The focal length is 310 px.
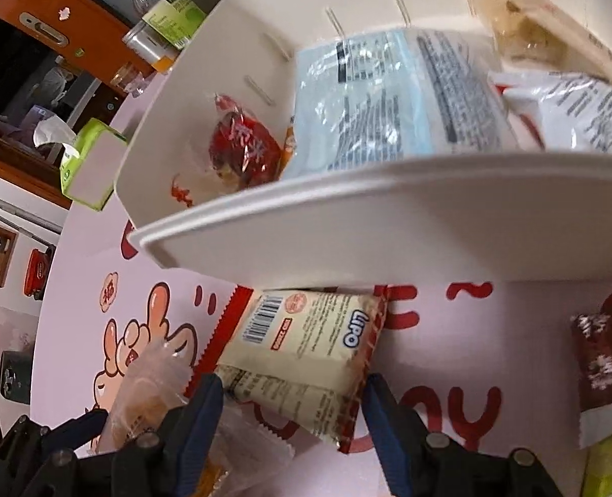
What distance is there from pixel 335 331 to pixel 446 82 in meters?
0.118

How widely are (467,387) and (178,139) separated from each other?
0.175 metres

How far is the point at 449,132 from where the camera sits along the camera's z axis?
10.3cm

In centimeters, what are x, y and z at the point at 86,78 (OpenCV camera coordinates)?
(-107.5, -93.2, 110.8)

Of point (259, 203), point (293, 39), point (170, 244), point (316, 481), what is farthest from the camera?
point (293, 39)

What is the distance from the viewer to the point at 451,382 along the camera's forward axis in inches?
4.24

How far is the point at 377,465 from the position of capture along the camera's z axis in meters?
0.105

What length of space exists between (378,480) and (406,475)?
5.9cm

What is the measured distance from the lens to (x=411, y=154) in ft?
0.344

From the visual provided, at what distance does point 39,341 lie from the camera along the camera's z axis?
34.0 centimetres

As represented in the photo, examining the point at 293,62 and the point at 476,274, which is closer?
the point at 476,274

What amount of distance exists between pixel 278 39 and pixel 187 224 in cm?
24.3

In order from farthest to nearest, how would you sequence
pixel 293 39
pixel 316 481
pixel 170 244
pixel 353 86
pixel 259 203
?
1. pixel 293 39
2. pixel 353 86
3. pixel 316 481
4. pixel 170 244
5. pixel 259 203

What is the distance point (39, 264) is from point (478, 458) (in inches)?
57.36

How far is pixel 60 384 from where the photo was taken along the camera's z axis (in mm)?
259

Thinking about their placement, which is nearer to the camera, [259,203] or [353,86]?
[259,203]

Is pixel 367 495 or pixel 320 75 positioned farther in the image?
pixel 320 75

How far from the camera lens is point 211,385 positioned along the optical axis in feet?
0.328

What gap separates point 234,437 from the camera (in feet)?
0.354

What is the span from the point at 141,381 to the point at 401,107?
0.587 ft

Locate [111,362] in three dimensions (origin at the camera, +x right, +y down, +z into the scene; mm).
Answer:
(-166, 92, 214)

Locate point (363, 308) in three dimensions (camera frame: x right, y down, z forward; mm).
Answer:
(23, 24, 121)

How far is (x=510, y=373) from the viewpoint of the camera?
0.320 feet
